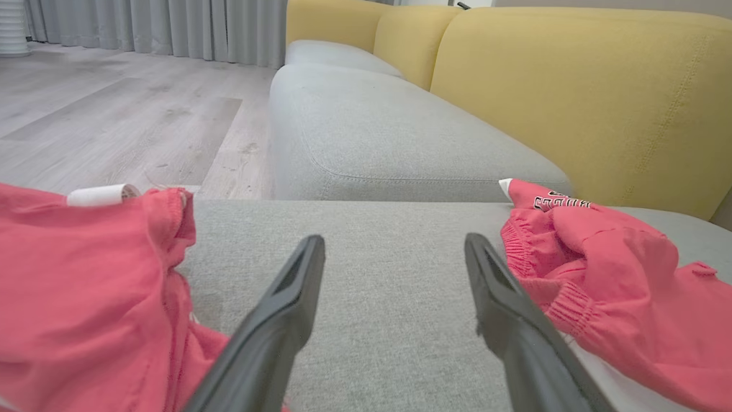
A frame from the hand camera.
Seen from the camera, the yellow backrest at (601,78) lies at a depth of 0.70 m.
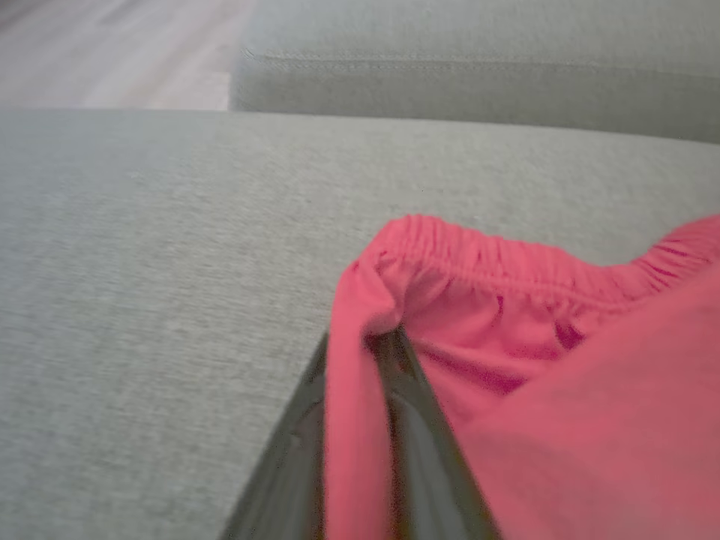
Seen from the camera, the spot at pixel (221,40) lies at a depth of 1.12 m.
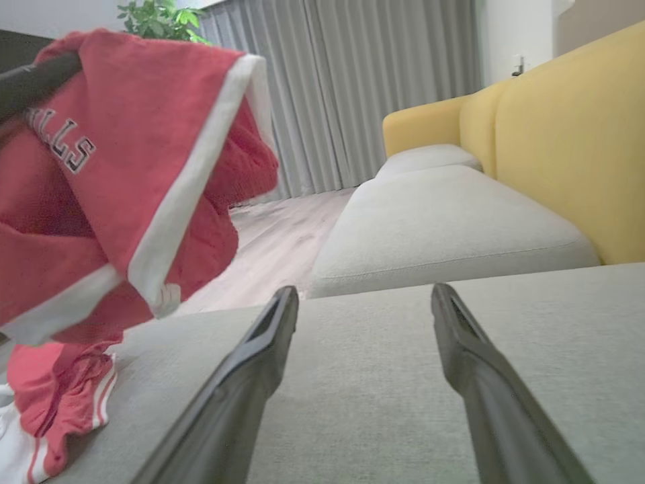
Seen from the camera, the spot at pixel (614,370) lies at a depth of 0.22 m.
